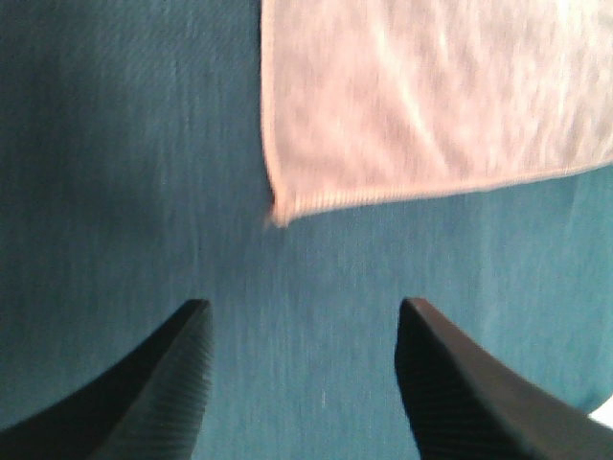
depth from camera for the spot at (63,393)
Reply in plain English.

I'd estimate 14.7 centimeters.

Checking: how far is the spot at (63,393) from the spot at (567,16)? Reply in plain English.

Around 33.5 centimeters, point to point.

how far past the spot at (251,439) is the spot at (567,16), depth-wise
Reply in plain English.

About 10.9 centimeters further away.

What's the depth of the spot at (214,368) in this frame? Reply in plain English.

17.7 centimeters, roughly.

The spot at (285,387) is how far from the camera? Reply in plain English.

Looks like 19.9 centimeters.

Verify: the spot at (117,126) has smaller depth from the camera than the spot at (304,233).

yep

Find the distance between the spot at (214,368) and the spot at (117,126). Reply in plain English.

About 9.3 centimeters, straight-line.

